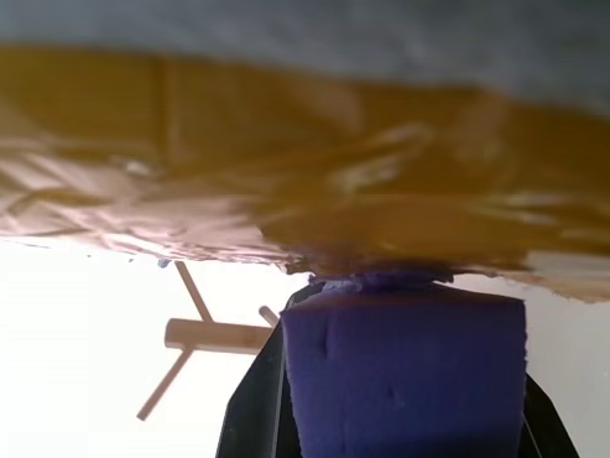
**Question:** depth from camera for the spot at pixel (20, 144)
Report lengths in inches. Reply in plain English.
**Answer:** The z-distance from the camera to the spot at pixel (20, 144) is 2 inches.

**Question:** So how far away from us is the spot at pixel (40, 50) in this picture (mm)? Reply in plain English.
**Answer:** In this image, the depth of the spot at pixel (40, 50) is roughly 46 millimeters.

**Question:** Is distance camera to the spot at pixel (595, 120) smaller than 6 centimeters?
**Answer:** Yep.

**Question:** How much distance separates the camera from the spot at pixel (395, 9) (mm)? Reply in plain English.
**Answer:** From the lens, the spot at pixel (395, 9) is about 40 millimeters away.

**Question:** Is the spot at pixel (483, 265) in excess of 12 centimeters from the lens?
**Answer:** Nope.

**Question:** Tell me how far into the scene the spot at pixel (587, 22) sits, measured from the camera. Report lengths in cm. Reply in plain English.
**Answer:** The spot at pixel (587, 22) lies at roughly 4 centimeters from the camera.

